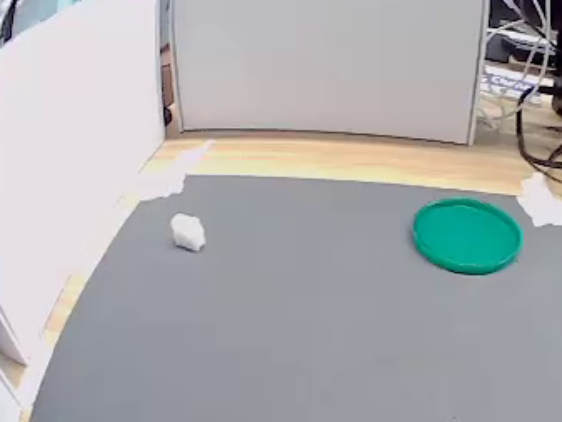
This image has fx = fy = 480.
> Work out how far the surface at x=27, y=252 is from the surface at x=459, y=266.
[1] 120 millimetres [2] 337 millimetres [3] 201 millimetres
2
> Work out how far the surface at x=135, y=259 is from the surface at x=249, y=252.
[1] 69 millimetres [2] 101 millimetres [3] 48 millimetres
2
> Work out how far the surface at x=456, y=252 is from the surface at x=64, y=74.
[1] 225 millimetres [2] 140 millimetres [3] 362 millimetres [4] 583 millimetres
3
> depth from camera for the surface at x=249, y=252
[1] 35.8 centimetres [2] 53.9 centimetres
1
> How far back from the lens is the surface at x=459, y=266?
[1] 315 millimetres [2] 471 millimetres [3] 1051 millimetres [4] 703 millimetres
1
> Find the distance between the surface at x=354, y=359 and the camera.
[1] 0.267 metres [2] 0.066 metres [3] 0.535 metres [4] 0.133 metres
1
